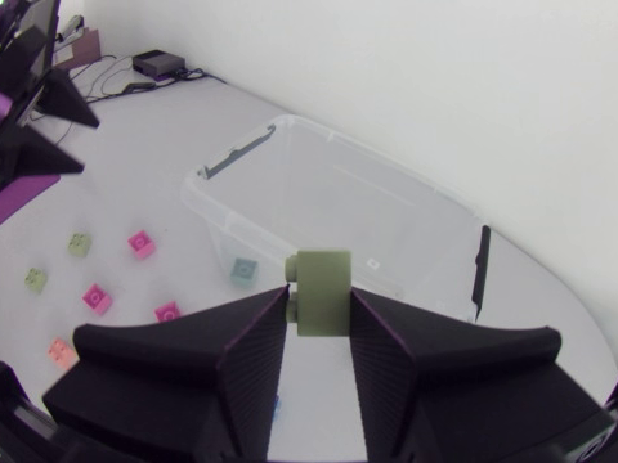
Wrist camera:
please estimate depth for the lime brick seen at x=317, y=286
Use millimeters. About 104 millimeters from the camera.
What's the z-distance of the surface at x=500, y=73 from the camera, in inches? About 15 inches.
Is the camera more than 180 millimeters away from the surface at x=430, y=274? yes
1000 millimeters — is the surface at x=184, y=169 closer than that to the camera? yes
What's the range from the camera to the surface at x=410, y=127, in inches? Close to 22 inches.
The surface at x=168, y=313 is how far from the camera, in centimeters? Close to 32 centimeters.
